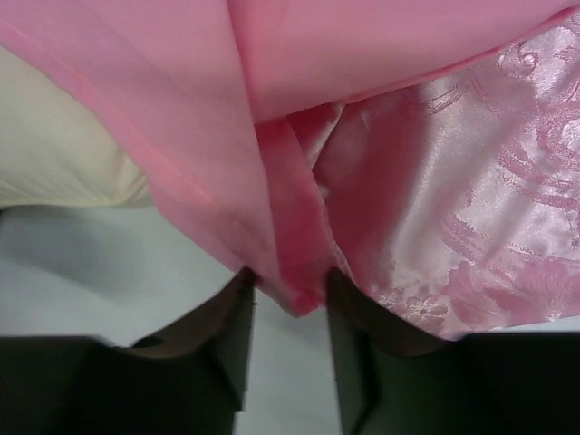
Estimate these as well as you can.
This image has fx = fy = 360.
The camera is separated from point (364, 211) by 0.18 m.
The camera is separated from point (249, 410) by 0.24 m.
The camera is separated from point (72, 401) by 0.03 m.
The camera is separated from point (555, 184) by 0.15 m.
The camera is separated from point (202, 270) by 0.22 m.
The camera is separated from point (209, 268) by 0.22 m.
